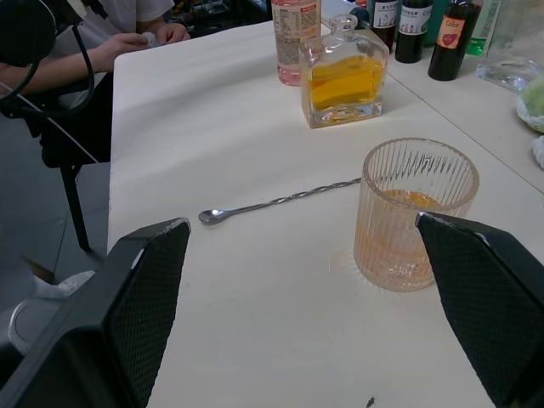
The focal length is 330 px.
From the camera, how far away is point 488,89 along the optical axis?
427mm

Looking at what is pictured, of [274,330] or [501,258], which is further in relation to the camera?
[274,330]

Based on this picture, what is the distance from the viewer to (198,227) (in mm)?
313

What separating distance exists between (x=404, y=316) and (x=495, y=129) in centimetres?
26.2

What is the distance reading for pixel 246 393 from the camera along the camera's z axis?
0.21m

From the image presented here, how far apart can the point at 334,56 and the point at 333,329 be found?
0.28 metres

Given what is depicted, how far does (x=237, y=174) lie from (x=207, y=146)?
0.07 m

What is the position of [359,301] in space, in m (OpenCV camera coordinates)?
(0.065, 0.075, 0.249)

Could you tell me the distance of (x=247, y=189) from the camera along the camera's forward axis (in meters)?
0.34

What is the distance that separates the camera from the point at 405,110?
1.357ft

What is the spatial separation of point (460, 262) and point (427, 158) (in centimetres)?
16.8

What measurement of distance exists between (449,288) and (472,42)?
20.75 inches

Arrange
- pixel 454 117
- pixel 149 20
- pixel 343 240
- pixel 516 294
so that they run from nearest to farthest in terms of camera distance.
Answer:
1. pixel 516 294
2. pixel 343 240
3. pixel 454 117
4. pixel 149 20

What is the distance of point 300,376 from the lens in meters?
0.22

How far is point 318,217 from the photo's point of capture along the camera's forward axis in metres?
0.31

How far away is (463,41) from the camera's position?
0.41m

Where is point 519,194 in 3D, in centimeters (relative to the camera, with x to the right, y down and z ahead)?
(22.7, -0.6, 30.1)

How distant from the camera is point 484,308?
72 mm

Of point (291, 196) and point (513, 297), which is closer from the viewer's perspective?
point (513, 297)

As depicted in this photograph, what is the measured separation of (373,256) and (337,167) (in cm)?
13.6

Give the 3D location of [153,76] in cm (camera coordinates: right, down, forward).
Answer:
(-19.3, -20.3, 54.0)

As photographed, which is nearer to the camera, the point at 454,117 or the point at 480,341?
the point at 480,341

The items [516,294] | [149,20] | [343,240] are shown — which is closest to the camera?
[516,294]
